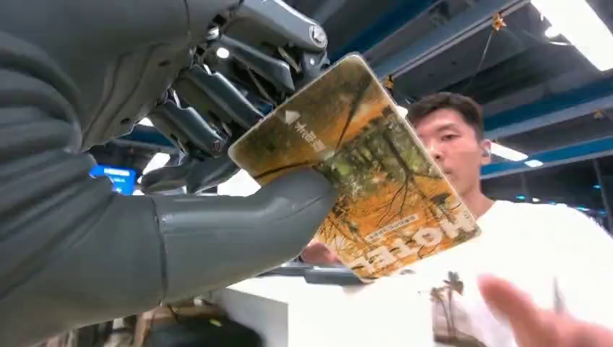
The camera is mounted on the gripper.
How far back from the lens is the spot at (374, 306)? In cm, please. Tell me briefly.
Depth: 40.2 cm.

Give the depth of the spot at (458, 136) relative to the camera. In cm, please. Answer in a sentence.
I'd say 66.8 cm.

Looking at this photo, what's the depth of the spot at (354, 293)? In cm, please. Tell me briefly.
Around 38.5 cm.

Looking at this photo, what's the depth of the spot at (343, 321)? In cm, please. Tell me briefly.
37.1 cm or so.

